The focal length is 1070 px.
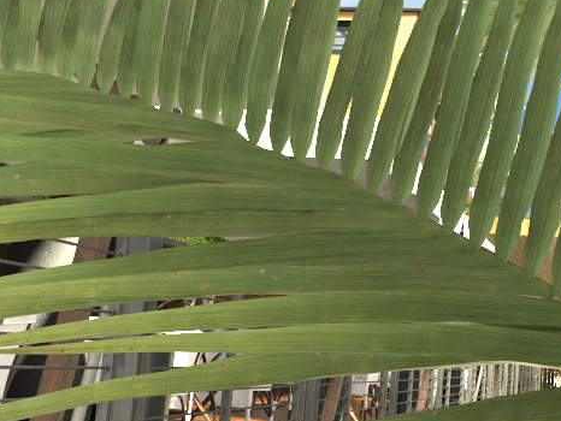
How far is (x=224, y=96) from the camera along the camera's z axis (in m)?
0.67

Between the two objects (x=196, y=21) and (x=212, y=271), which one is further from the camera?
(x=196, y=21)

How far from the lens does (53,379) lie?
126 inches

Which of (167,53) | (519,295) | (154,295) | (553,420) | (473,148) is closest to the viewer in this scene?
(553,420)

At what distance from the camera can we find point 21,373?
7637 millimetres

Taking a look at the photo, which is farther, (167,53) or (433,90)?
(167,53)

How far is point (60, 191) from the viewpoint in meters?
0.53

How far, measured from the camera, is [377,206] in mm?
568

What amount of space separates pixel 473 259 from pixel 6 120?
257 mm

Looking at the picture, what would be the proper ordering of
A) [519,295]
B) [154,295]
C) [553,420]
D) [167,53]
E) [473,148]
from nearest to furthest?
[553,420] → [154,295] → [519,295] → [473,148] → [167,53]

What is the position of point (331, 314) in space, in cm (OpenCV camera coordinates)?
(2, 4, 42)

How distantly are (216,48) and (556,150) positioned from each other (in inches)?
9.2

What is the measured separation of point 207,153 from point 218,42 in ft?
0.57

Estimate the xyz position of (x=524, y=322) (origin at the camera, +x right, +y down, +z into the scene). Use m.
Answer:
(0.11, 0.05, 0.48)

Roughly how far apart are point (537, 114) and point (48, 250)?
759 centimetres

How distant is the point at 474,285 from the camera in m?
0.51

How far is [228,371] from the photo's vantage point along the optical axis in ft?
1.30

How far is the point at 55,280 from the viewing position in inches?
18.5

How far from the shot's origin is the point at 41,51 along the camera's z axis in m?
0.76

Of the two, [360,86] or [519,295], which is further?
[360,86]

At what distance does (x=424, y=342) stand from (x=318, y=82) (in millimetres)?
291

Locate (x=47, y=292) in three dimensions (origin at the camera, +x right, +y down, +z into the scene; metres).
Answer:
(-0.08, 0.03, 0.40)

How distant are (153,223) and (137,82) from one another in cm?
23
